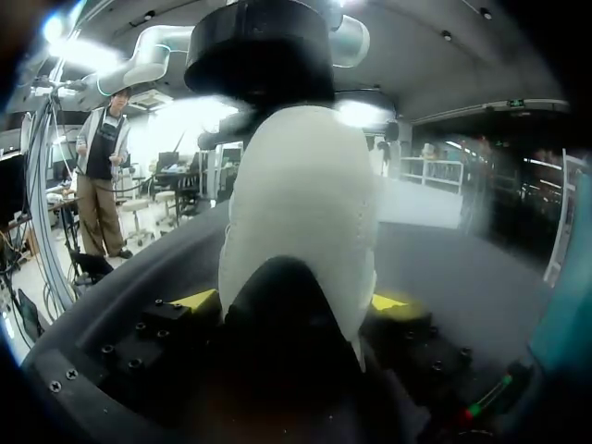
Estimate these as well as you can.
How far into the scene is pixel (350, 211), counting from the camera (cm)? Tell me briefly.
Depth: 8.5 centimeters.

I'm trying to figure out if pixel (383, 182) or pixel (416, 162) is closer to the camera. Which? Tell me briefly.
Pixel (383, 182) is the nearer one.

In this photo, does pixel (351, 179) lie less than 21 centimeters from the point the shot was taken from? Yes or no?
Yes.

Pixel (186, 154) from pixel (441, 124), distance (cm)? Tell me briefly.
Somewhere around 650.1 centimeters.

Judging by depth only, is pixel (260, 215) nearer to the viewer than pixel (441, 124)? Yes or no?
Yes.

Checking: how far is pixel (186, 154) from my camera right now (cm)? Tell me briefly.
Close to 423.6 centimeters.

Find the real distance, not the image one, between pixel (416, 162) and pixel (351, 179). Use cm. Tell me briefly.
506.5 centimeters or so.

